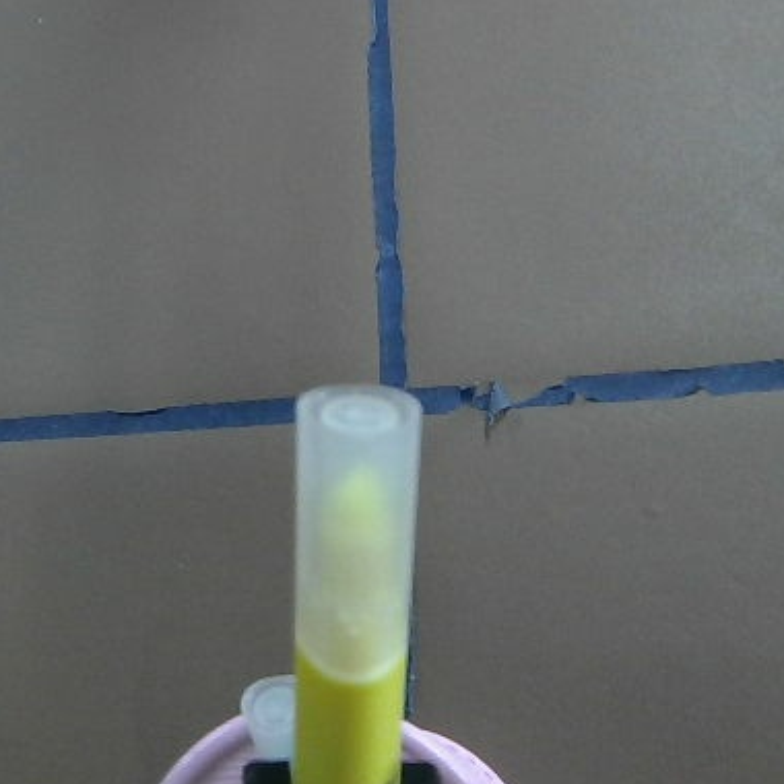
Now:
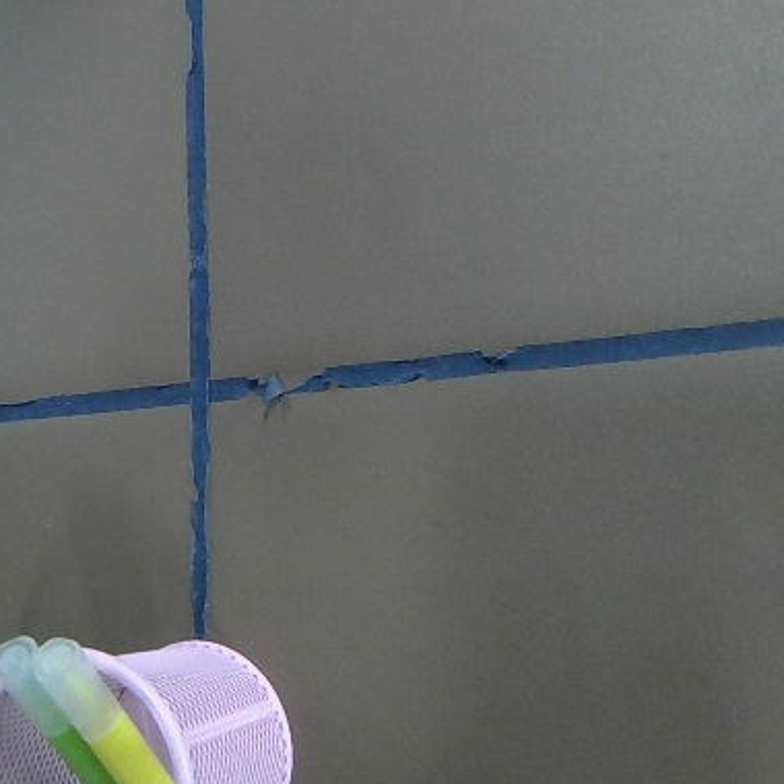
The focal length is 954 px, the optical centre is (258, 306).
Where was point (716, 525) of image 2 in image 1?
out of view
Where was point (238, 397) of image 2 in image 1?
[447, 410]
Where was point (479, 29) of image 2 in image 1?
[741, 3]
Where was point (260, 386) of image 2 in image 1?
[478, 397]
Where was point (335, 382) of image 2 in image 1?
[581, 394]
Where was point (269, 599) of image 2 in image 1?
[501, 672]
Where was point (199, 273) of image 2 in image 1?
[389, 263]
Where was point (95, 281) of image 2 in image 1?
[250, 270]
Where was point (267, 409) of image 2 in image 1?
[488, 425]
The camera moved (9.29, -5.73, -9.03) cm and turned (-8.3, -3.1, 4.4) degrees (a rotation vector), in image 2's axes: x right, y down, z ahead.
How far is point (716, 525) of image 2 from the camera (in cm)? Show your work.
In image 1: out of view, so can't triangulate
Depth ≈ 33.5 cm
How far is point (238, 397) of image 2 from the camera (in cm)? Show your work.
In image 1: (447, 410)
Lens distortion: small
With the camera's turn undone = (447, 410) rotated by (8.3, 3.1, -4.4) degrees = (503, 255)
Parallax in x = 503 - 238 = 265 px
Pixels from centre = 503 - 258 = 245 px
Depth = (focal length · move right - pixels from centre · move ahead) / parallax = (954 · 9.29 - 245 · (-9.03)) / 265 = (8862.66 - (-2212.35)) / 265 = 11075.01 / 265 = 41.8 cm
